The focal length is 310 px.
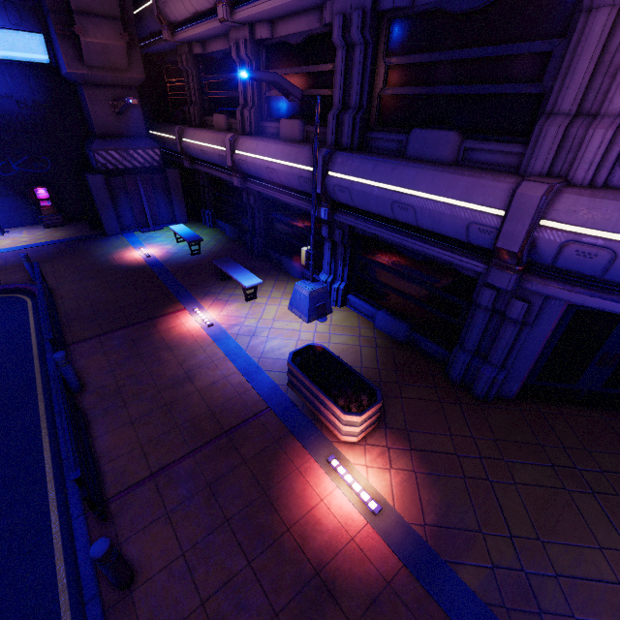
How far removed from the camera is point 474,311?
692 cm

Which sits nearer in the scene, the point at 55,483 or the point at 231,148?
the point at 55,483

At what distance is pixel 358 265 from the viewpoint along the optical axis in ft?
31.4

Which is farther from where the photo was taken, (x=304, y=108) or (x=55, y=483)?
(x=304, y=108)

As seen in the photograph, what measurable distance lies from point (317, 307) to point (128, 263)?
333 inches

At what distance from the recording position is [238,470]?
562 cm

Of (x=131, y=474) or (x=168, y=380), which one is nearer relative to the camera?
(x=131, y=474)

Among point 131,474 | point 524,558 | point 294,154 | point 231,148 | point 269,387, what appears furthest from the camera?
point 231,148

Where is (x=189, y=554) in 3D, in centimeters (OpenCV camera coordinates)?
(-177, 358, 454)

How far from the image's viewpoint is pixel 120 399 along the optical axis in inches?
271

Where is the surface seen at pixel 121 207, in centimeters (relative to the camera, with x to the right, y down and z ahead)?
(-921, -500, 1516)

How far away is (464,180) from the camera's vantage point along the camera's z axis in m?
5.44

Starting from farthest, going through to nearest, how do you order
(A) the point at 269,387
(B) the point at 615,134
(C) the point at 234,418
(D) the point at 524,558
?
(A) the point at 269,387 > (C) the point at 234,418 > (D) the point at 524,558 > (B) the point at 615,134

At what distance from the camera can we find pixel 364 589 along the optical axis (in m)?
4.27

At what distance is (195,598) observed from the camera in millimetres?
4141

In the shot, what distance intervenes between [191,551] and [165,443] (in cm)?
205

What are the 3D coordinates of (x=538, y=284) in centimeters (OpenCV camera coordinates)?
(387, -44, 526)

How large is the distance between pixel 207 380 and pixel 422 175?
647 centimetres

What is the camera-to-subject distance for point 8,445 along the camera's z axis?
6.09 m

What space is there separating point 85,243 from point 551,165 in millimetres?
17074

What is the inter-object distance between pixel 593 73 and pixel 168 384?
9.42 m

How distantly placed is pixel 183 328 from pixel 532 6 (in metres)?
9.95

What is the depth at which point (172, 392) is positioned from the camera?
708 centimetres
